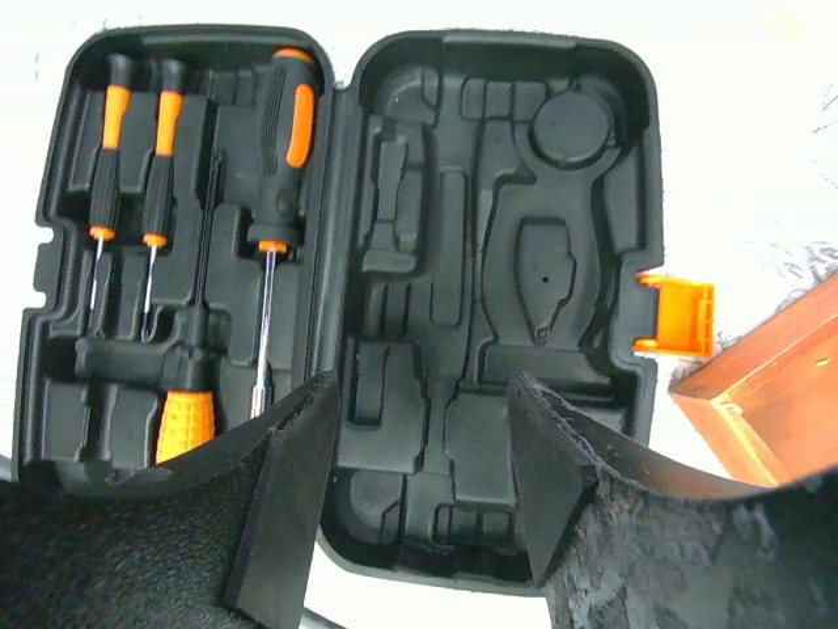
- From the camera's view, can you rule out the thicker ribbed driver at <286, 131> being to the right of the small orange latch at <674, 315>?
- yes
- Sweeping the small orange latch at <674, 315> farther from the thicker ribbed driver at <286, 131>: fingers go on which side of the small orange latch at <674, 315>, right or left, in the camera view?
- left
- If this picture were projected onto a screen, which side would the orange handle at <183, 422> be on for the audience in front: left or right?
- left
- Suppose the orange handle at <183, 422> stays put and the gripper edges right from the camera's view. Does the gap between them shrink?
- no
